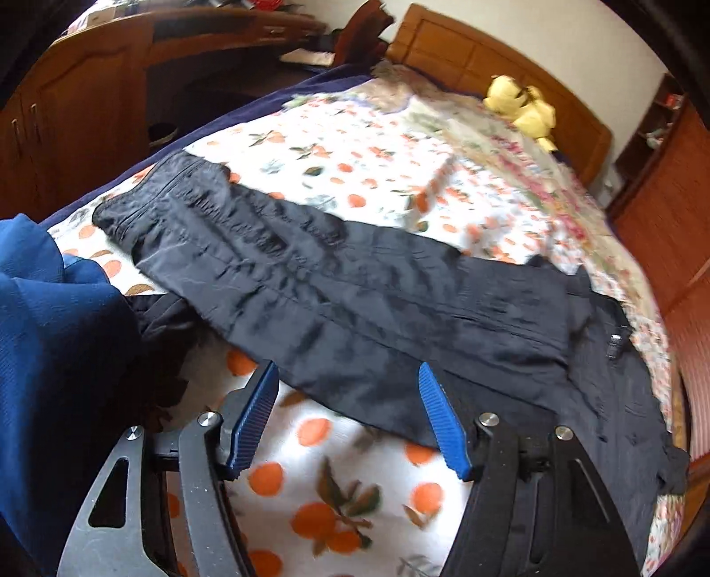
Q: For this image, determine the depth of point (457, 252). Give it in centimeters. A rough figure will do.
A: 22 cm
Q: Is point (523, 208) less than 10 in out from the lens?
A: no
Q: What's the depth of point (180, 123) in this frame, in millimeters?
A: 670 mm
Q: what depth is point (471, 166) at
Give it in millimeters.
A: 427 mm
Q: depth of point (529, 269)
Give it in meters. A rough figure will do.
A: 0.21 m
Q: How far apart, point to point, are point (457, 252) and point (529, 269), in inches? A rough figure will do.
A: 3 in
